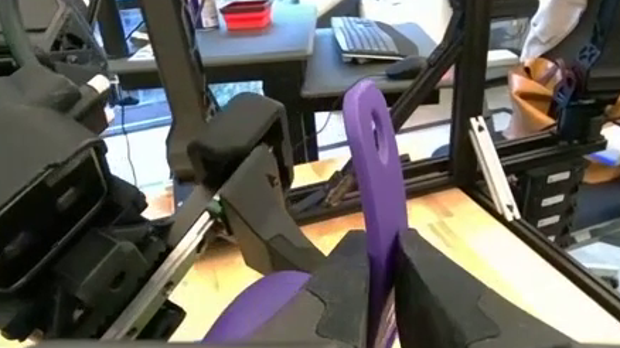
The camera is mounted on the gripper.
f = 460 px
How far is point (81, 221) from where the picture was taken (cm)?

Point (81, 221) lies at roughly 16.1 centimetres from the camera.

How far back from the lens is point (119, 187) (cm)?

Looking through the camera, point (119, 187) is about 17.6 centimetres away.

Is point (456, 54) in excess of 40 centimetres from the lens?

yes

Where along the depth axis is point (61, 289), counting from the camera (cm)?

The scene depth at point (61, 289) is 15.8 centimetres.

